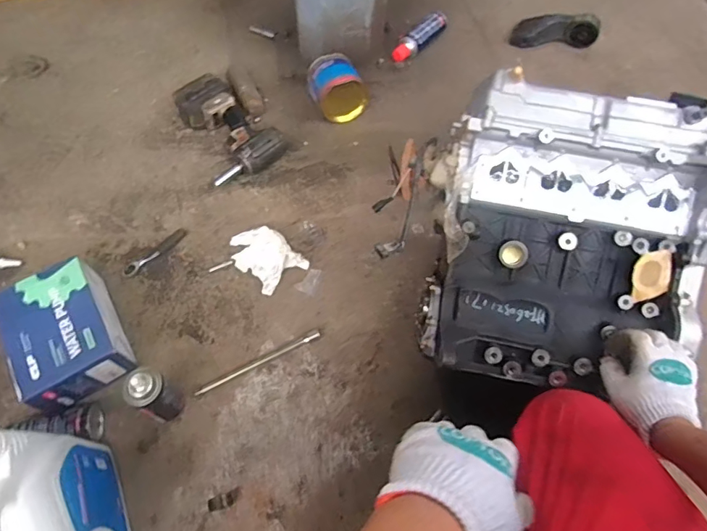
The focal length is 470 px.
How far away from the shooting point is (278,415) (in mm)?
858

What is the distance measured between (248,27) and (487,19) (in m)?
0.673

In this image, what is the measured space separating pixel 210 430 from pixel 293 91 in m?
0.797

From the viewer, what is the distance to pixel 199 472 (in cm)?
80.9

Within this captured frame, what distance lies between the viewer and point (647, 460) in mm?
587

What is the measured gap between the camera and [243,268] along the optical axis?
0.964m

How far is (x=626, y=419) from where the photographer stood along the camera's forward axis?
646mm

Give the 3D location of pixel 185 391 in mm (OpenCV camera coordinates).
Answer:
(-308, 225, 855)

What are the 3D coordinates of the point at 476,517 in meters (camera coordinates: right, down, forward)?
(0.079, 0.162, 0.324)

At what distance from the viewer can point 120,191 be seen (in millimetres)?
990

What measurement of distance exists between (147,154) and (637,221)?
952 millimetres

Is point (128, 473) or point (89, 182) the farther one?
point (89, 182)

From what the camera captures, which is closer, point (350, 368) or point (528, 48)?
point (350, 368)

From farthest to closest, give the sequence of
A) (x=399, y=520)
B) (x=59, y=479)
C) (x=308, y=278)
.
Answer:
(x=308, y=278) > (x=59, y=479) > (x=399, y=520)

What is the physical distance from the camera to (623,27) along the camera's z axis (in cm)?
129.9

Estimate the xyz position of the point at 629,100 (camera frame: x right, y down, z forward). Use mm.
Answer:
(391, -236, 669)

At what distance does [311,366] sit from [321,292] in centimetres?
14.8

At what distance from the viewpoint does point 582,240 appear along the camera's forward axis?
0.713 metres

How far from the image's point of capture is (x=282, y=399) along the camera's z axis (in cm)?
87.0

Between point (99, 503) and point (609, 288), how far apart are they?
2.694 feet

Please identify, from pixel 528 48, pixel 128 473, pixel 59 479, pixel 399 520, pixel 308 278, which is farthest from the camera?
pixel 528 48

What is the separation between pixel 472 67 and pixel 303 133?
1.650ft
